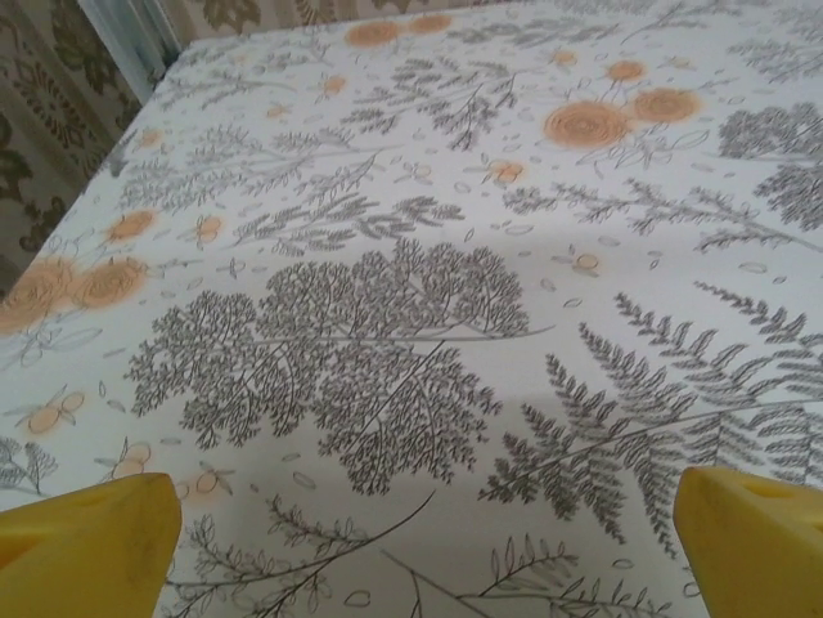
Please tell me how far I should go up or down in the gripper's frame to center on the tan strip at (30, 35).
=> 9.2cm up
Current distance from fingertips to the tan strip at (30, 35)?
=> 41.3cm
